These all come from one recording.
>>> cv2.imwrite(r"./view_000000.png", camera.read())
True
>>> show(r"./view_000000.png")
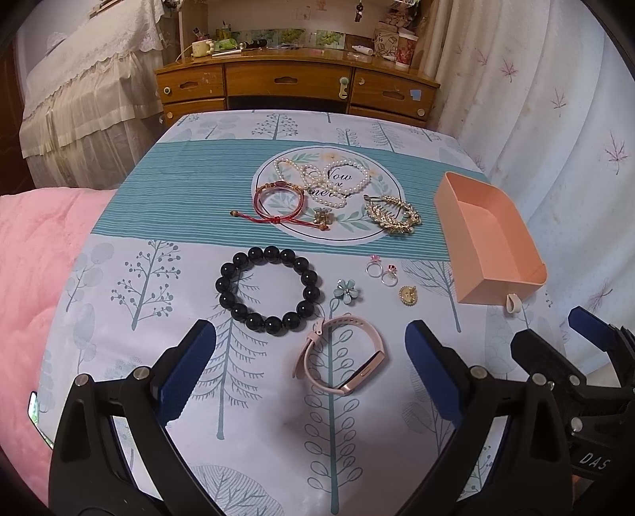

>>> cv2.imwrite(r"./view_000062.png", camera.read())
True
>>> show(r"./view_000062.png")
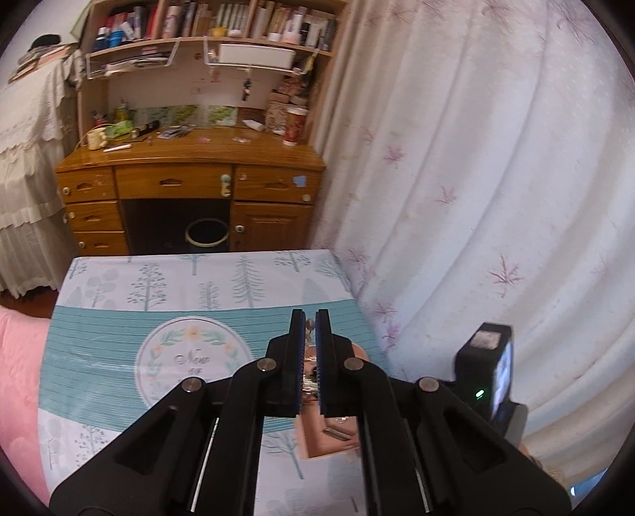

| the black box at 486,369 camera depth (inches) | 4.5 |
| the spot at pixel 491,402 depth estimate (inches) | 4.0 |
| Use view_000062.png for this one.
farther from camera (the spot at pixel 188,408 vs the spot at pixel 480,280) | spot at pixel 480,280 |
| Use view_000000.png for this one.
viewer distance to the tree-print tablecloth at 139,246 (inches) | 9.4 |
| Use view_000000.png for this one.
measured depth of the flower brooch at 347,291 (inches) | 8.4 |
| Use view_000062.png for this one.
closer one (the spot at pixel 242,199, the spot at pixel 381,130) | spot at pixel 381,130 |
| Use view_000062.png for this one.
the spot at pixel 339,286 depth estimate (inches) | 21.9 |
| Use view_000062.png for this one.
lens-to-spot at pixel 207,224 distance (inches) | 43.1 |
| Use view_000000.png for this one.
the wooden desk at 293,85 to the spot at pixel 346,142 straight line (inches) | 24.3 |
